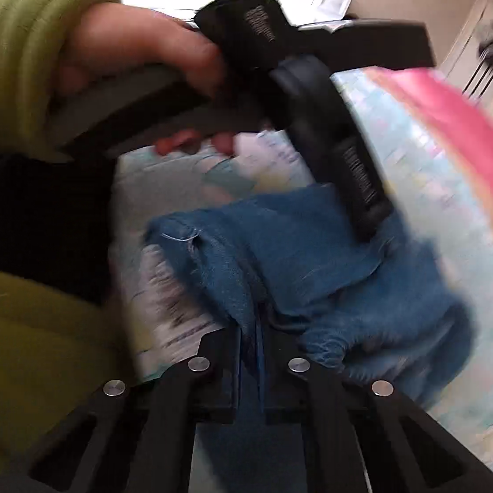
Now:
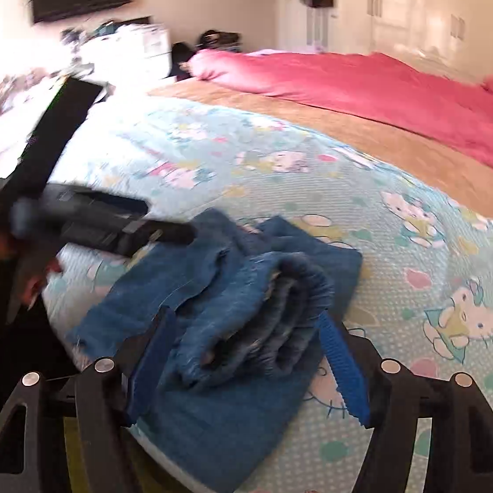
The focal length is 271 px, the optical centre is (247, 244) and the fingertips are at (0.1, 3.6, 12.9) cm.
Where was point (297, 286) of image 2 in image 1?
[452, 328]
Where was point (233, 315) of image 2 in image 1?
[394, 324]
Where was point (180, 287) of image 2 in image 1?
[345, 260]
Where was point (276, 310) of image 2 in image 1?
[432, 340]
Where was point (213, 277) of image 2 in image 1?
[376, 269]
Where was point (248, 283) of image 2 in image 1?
[420, 301]
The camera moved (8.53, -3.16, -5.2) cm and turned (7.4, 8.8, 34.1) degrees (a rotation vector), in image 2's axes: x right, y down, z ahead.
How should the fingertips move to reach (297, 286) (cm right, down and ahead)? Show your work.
Same point in image 1: (452, 328)
Lens distortion: too large to triangulate
Depth by eye ≈ 19.8 cm
Right of the camera = (x − centre x) × depth ÷ focal length = (297 − 247) × 19.8 ÷ 271 = 3.7 cm
Down from the camera = (y − centre y) × depth ÷ focal length = (286 − 244) × 19.8 ÷ 271 = 3.1 cm
From the fingertips = (right, down, depth) − fingertips = (3.7, 3.1, 19.8) − (0.1, 3.6, 12.9) = (3.6, -0.5, 6.9) cm
Would closing now pinch that exact spot? no
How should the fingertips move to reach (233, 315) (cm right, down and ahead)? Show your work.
Same point in image 1: (394, 324)
Lens distortion: too large to triangulate
Depth by eye ≈ 17.1 cm
Right of the camera = (x − centre x) × depth ÷ focal length = (233 − 247) × 17.1 ÷ 271 = -0.9 cm
Down from the camera = (y − centre y) × depth ÷ focal length = (315 − 244) × 17.1 ÷ 271 = 4.5 cm
From the fingertips = (right, down, depth) − fingertips = (-0.9, 4.5, 17.1) − (0.1, 3.6, 12.9) = (-1.0, 0.9, 4.2) cm
Would closing now pinch that exact spot? no
